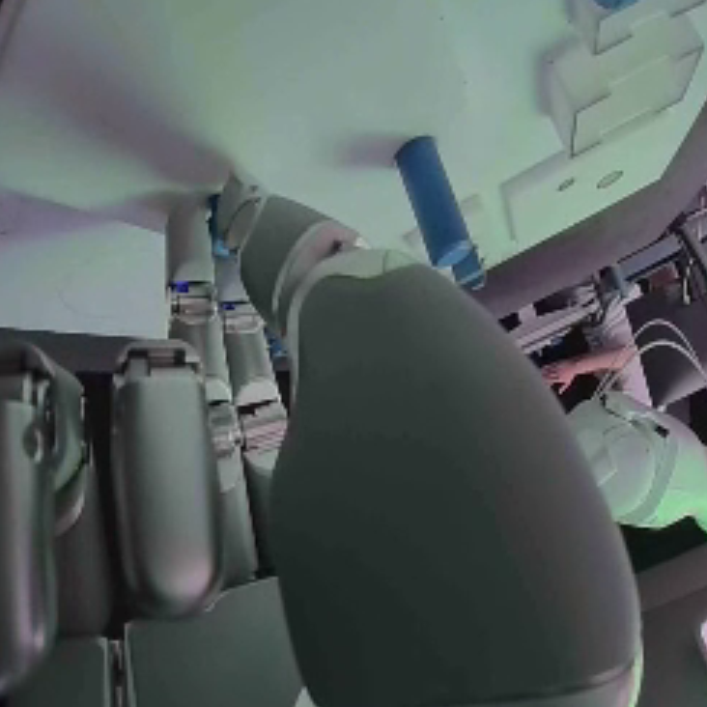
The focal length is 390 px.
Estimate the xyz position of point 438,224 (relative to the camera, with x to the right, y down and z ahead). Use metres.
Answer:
(0.030, -0.035, 0.130)

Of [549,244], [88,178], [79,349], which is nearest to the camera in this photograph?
[88,178]

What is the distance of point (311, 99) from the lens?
0.115 meters

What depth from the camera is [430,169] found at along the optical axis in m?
0.134

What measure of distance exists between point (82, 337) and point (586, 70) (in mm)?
293

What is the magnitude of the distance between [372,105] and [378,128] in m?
0.012

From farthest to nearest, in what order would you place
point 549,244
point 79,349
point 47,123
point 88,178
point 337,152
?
point 549,244
point 79,349
point 337,152
point 88,178
point 47,123

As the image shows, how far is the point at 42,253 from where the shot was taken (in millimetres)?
128

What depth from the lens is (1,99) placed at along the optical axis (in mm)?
67

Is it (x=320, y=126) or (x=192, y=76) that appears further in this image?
(x=320, y=126)

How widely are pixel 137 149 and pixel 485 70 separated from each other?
0.124 m

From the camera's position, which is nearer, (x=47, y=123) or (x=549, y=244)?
(x=47, y=123)

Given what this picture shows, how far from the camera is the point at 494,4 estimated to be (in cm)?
10.0

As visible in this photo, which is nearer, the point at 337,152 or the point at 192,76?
the point at 192,76

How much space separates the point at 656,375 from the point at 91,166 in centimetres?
165.9

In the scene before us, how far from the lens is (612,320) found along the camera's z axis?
1.295 meters

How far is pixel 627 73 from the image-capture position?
0.119m

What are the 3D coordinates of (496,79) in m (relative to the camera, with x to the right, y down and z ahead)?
(0.057, -0.085, 0.133)

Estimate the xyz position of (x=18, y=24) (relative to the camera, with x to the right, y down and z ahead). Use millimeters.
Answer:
(-73, -59, 54)

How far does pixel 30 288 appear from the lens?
0.144 metres

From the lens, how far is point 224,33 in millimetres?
83

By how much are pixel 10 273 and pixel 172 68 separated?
11.6 cm

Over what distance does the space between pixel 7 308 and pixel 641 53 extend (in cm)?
29.9
